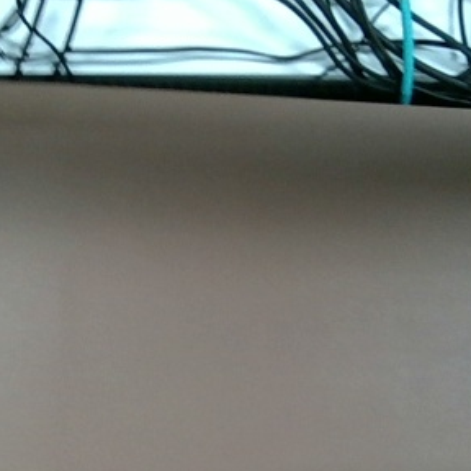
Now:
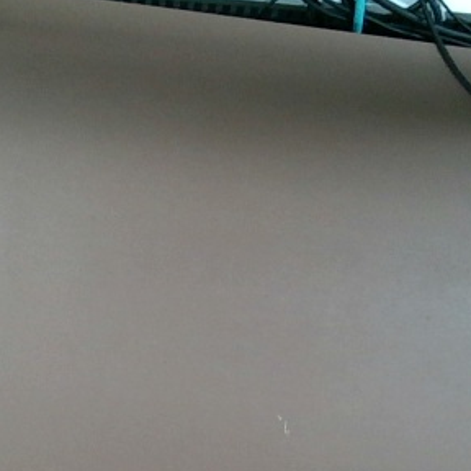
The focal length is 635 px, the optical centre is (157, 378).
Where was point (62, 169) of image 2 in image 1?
[113, 261]
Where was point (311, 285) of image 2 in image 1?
[375, 365]
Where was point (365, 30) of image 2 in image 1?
[413, 100]
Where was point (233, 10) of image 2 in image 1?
[276, 90]
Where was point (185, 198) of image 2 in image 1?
[240, 284]
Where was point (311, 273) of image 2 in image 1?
[374, 353]
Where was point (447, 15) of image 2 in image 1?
out of view
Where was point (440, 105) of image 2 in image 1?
out of view
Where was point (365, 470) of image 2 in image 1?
out of view
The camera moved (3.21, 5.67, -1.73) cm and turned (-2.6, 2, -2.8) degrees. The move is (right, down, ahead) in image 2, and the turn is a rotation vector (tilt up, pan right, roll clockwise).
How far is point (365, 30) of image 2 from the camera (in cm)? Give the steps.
Same point in image 1: (413, 100)
Lens distortion: too large to triangulate
Estimated depth ≈ 57.4 cm
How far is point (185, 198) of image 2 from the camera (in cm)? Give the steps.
Same point in image 1: (240, 284)
Lens distortion: small
With the camera's turn undone = (240, 284) rotated by (2.6, -2, 2.8) degrees = (223, 258)
Shift in y = 258 − 198 = 60 px
Pixels from centre = 258 − 378 = -120 px
Depth = (focal length × move down − pixels from centre × move ahead) ÷ shift = (635 × 5.67 − (-120) × (-1.73)) ÷ 60 = (3600.45 − 207.6) ÷ 60 = 3392.85 ÷ 60 = 56.5 cm
